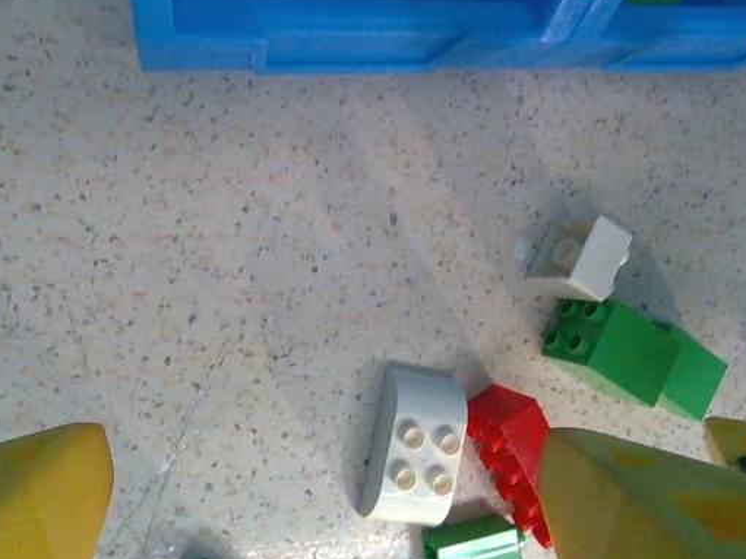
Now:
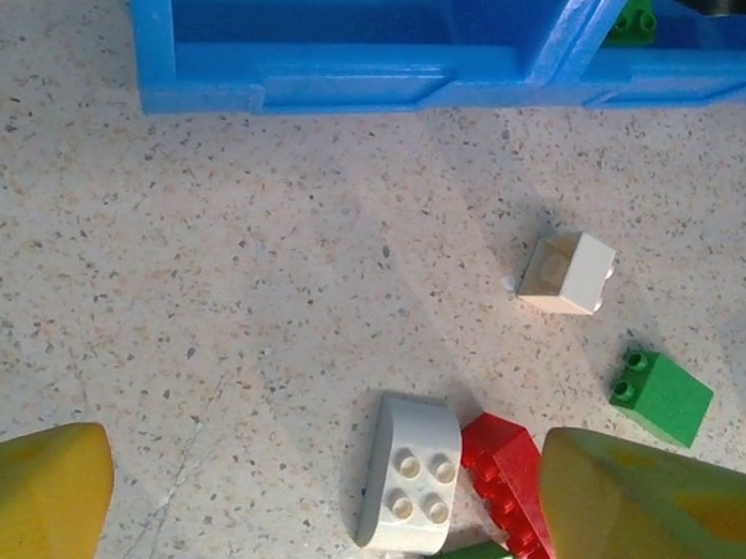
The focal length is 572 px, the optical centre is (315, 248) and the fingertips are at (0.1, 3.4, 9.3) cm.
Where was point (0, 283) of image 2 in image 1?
out of view
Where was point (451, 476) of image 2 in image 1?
[456, 448]
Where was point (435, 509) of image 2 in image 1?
[438, 481]
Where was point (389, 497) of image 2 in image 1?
[392, 468]
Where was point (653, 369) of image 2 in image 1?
[666, 343]
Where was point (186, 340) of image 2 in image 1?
[187, 306]
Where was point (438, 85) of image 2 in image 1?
[448, 44]
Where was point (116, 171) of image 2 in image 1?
[116, 133]
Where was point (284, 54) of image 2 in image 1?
[287, 9]
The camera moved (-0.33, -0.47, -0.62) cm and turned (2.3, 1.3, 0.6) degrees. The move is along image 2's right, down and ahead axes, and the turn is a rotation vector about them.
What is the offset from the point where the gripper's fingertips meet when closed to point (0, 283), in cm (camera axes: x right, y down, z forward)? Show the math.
Same point in image 1: out of view, so can't triangulate
Depth by eye: about 21.7 cm
Right of the camera: about -12.1 cm
Down from the camera: about 1.3 cm
From the fingertips = (right, down, depth) - fingertips = (-12.1, 1.3, 21.7) - (0.1, 3.4, 9.3) = (-12.2, -2.1, 12.4) cm
Between the fingers? no
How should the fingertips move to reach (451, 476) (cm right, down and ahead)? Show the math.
Same point in image 1: (456, 448)
Lens distortion: small
Without the rotation = (456, 448) rotated by (-2.3, -1.3, -0.6) degrees = (447, 472)
Parallax in x = 447 - 451 = -4 px, too small to triangulate
Depth by eye: about 23.2 cm
Right of the camera = (x - centre x) * depth / focal length = (451 - 315) * 23.2 / 572 = 5.5 cm
Down from the camera = (y - centre y) * depth / focal length = (476 - 248) * 23.2 / 572 = 9.2 cm
From the fingertips = (right, down, depth) - fingertips = (5.5, 9.2, 23.2) - (0.1, 3.4, 9.3) = (5.4, 5.8, 13.9) cm
Between the fingers? no
